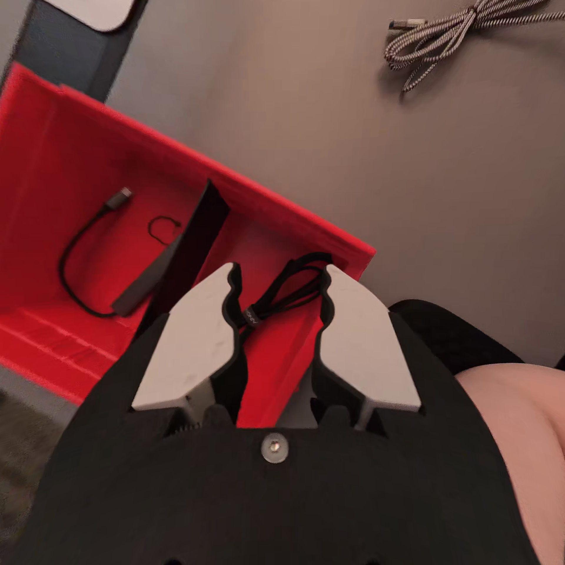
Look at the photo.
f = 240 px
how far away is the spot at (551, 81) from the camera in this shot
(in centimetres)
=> 23.1 cm
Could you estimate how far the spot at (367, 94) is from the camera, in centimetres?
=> 24.5 cm
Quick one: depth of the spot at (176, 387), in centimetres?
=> 6.5 cm
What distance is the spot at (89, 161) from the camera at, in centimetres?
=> 23.3 cm
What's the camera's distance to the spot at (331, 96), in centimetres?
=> 24.7 cm
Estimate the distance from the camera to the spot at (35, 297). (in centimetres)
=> 24.9 cm
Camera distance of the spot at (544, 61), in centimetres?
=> 23.0 cm
